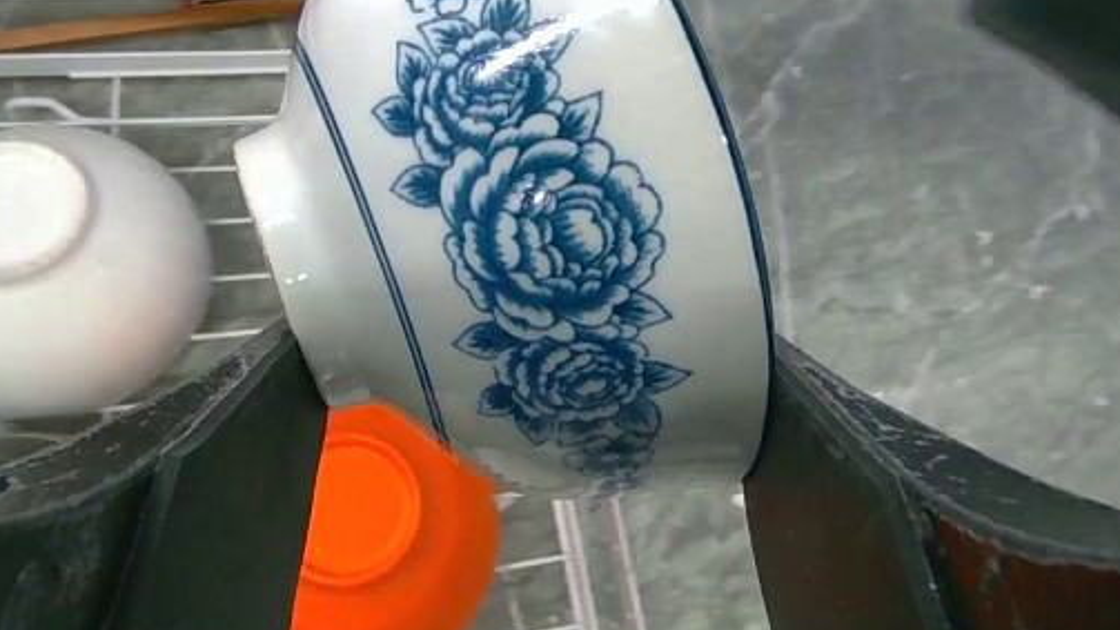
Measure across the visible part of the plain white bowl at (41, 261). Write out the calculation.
Physical size ≈ 10.6 cm
Edge pixels: (40, 125), (40, 415)
Apparent size = 415 - 125 = 290 px
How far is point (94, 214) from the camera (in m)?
0.304
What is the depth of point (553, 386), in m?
0.112
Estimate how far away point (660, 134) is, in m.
0.102
